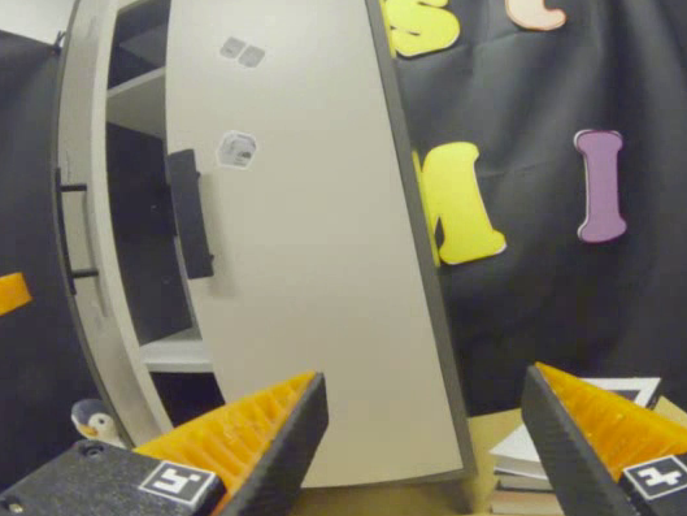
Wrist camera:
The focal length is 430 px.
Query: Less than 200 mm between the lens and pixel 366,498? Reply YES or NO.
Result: NO
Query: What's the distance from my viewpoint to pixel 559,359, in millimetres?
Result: about 857 mm
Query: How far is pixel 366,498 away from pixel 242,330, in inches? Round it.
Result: about 16 in
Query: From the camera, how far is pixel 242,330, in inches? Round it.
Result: about 17 in
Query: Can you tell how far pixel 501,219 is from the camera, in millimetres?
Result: about 828 mm
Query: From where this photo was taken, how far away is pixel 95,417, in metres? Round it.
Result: about 0.65 m
